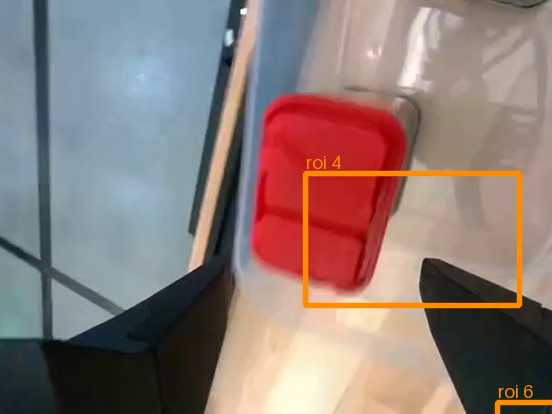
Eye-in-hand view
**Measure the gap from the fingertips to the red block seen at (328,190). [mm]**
Estimated at 27mm.

